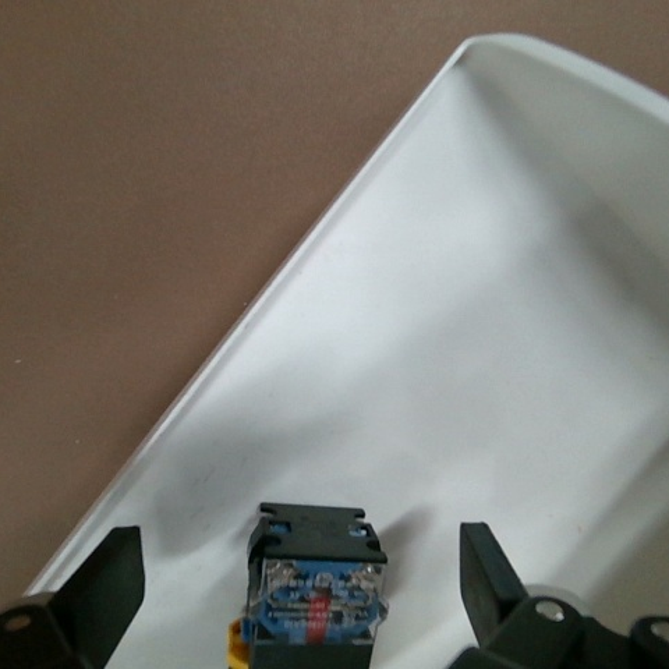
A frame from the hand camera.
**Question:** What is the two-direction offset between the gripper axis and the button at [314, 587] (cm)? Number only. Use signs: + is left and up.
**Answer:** [-0.5, -0.2]

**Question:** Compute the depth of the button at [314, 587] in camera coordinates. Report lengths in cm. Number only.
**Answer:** 13.9

